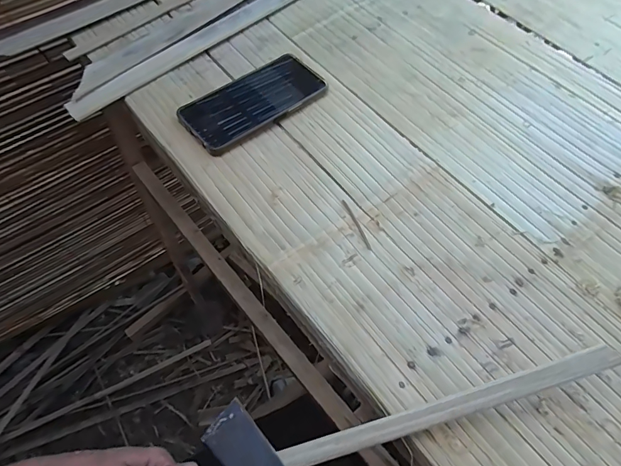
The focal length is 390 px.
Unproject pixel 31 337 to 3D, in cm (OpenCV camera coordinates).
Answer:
(-75.2, 28.2, 105.5)

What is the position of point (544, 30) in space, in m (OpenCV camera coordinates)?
(0.321, -0.277, 0.539)

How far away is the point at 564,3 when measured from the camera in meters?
0.578

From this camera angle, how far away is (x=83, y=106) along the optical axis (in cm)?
44.2

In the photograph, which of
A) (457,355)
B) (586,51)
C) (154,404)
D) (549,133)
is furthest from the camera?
(154,404)

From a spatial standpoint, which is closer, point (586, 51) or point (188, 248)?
point (586, 51)

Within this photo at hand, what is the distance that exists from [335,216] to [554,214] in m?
0.225

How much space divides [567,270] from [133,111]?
1.598 feet

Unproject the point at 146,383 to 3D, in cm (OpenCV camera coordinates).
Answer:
(-43.9, 40.5, 105.0)

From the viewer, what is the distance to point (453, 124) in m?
0.461

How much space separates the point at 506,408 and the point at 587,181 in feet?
0.872

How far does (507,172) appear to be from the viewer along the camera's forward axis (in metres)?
0.430

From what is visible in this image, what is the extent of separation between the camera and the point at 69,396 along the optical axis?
98.8cm

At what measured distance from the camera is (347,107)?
474 mm

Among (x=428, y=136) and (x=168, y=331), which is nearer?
(x=428, y=136)

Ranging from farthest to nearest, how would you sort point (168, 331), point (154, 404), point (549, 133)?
point (168, 331), point (154, 404), point (549, 133)

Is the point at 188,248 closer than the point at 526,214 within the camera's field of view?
No

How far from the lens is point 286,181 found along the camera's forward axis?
1.355 ft

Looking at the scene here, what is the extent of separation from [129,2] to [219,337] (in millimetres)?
870

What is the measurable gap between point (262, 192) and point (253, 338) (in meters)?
0.840

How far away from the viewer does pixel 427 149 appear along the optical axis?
445mm

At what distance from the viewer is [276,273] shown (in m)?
0.358

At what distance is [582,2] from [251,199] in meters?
0.579
